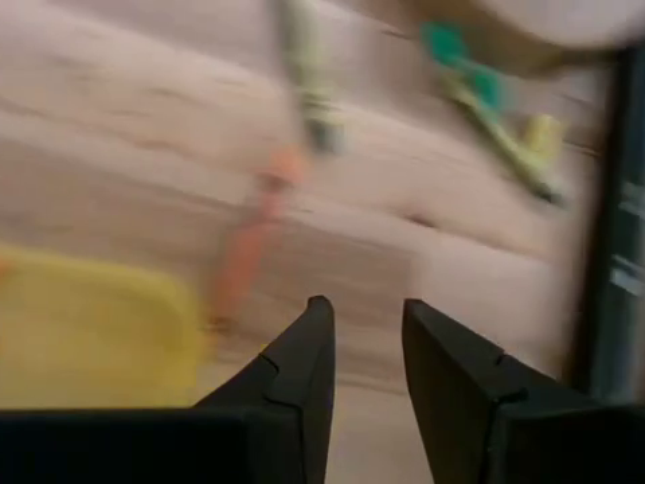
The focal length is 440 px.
**Question:** camera distance: the surface at [19, 132] less than the surface at [523, 211]?
**Answer:** yes

**Question:** From the camera, how far is the orange crayon near [247, 249]? Roughly is fine. Don't use digits.
**Answer:** seven inches

**Question:** How far is the surface at [260, 370] from me, looking through this camera? Roughly is fine. Don't use digits.
**Answer:** three inches

**Question:** Depth of the surface at [628, 311] from the viewer? Roughly is fine. Don't use digits.
**Answer:** eight inches

**Question:** I'd like the distance from the camera to the surface at [405, 182]. Roughly is fine. Don't use digits.
**Answer:** eight inches

